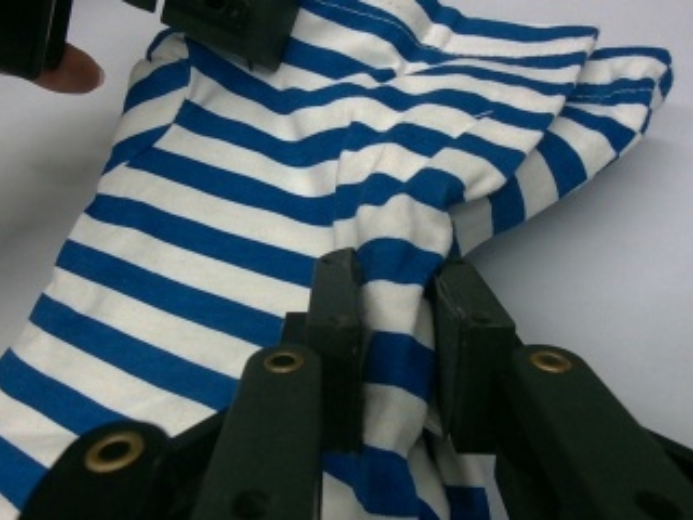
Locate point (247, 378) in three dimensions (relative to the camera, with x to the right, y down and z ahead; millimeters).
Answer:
(-14, 16, 65)

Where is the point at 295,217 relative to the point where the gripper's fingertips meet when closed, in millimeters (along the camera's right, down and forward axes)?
(-22, -17, 3)

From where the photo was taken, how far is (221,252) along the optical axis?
11.3 centimetres

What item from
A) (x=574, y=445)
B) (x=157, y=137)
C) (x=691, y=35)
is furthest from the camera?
(x=691, y=35)

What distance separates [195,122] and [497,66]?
91 millimetres

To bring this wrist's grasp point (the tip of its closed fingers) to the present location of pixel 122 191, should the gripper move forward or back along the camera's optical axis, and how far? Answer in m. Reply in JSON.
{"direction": "forward", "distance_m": 0.020}

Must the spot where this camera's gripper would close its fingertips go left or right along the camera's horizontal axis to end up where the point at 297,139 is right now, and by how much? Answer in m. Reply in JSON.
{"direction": "left", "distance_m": 0.023}

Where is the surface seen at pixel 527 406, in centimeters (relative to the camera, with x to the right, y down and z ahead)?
(2.4, 2.0, 6.3)

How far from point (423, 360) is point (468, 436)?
0.015 metres

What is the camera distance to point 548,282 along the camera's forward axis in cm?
12.4

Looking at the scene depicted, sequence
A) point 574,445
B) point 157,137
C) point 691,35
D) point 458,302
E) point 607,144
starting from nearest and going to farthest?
1. point 574,445
2. point 458,302
3. point 607,144
4. point 157,137
5. point 691,35

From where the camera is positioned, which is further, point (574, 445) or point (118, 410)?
point (118, 410)

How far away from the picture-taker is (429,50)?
6.12 inches

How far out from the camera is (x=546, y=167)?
0.101 meters

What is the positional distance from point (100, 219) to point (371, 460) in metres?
0.099

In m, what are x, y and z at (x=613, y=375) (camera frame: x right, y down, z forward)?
(0.062, 0.027, 0.108)

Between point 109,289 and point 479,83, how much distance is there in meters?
0.111

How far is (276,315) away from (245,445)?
45 mm

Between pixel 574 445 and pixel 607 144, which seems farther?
pixel 607 144

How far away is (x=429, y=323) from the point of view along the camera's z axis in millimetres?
87

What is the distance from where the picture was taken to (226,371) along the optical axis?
9.4cm

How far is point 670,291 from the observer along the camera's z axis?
11.6cm

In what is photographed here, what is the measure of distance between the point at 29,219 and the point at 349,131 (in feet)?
0.438

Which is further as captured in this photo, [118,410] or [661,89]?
[661,89]

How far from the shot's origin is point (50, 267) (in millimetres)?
162

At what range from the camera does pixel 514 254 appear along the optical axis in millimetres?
130

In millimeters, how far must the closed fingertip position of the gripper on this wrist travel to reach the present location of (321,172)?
35
